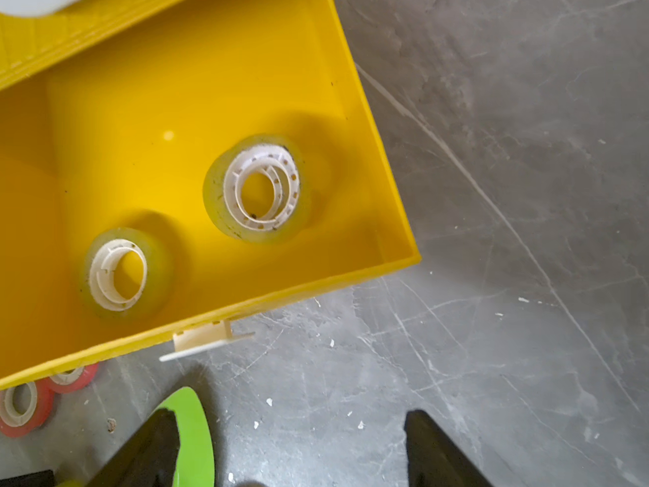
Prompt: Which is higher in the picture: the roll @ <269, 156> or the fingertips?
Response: the roll @ <269, 156>

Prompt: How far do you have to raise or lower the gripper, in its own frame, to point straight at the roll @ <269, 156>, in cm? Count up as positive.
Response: 4.9

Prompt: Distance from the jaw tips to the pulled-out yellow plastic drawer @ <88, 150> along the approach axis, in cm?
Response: 14.4

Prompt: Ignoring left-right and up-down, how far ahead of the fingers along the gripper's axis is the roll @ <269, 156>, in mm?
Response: 95

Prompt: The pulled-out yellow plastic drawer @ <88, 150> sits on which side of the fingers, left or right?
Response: left

